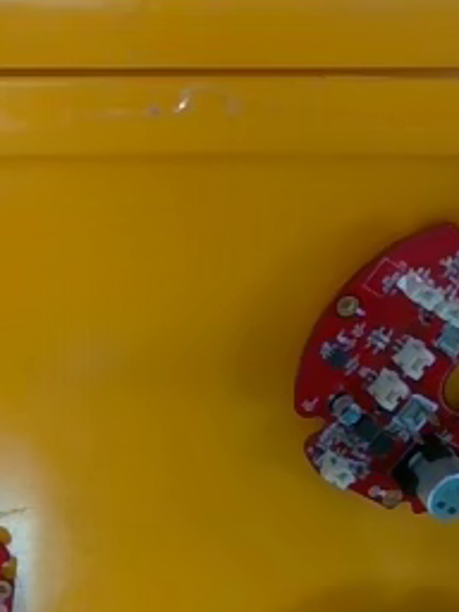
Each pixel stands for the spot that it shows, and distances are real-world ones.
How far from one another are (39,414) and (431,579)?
0.137m

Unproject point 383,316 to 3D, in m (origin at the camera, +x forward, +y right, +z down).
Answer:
(0.254, 0.040, 0.003)

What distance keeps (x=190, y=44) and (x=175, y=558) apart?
0.573 feet

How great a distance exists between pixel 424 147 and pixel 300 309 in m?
0.087

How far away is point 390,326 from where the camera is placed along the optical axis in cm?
25.6

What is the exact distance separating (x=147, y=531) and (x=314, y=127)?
15.3 cm

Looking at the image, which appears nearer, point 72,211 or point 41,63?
point 41,63

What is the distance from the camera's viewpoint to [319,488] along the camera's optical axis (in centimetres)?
29.0

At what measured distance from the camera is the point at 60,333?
25.7 cm

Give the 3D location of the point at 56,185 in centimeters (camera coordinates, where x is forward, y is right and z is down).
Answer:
(24.0, -4.5, -3.1)

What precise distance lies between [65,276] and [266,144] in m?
0.089

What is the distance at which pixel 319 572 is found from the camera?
303 mm

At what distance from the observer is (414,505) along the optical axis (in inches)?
10.94

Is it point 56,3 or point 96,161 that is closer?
point 56,3

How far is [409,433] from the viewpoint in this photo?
0.276m

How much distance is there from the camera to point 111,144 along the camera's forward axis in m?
0.175

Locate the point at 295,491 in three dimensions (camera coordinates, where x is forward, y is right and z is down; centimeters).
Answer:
(28.9, 1.9, 5.5)

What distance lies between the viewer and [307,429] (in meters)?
0.280

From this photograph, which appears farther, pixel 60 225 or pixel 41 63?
pixel 60 225

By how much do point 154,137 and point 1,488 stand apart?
5.52 inches

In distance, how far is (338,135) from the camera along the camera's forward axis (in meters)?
0.182
